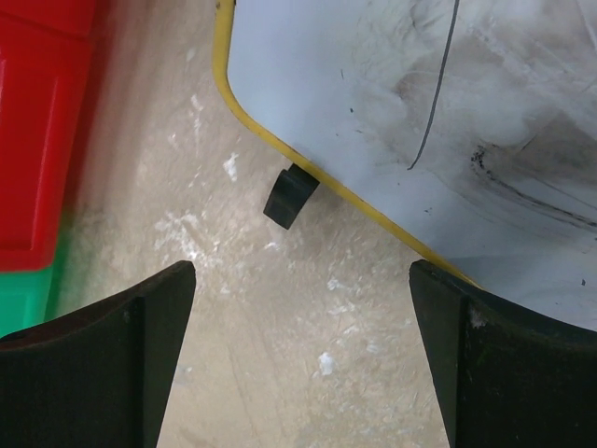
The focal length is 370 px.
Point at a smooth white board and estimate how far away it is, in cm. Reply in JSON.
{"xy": [373, 93], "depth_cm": 14.0}
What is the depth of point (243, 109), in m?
0.158
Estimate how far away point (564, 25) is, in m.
0.114
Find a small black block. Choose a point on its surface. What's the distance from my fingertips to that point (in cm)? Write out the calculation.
Where the fingertips would meet: at (301, 268), depth ≈ 15.0 cm
Small black block: at (291, 196), depth ≈ 15.9 cm
Ahead = object depth − fingertip depth = 15.9 − 15.0 = 0.9 cm
Right of the fingertips ≈ -0.5 cm
Down from the fingertips ≈ -3.0 cm
Total distance = √(ahead² + right² + down²) = √(0.9² + (-0.5)² + (-3.0)²) = 3.2 cm
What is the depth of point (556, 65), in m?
0.119
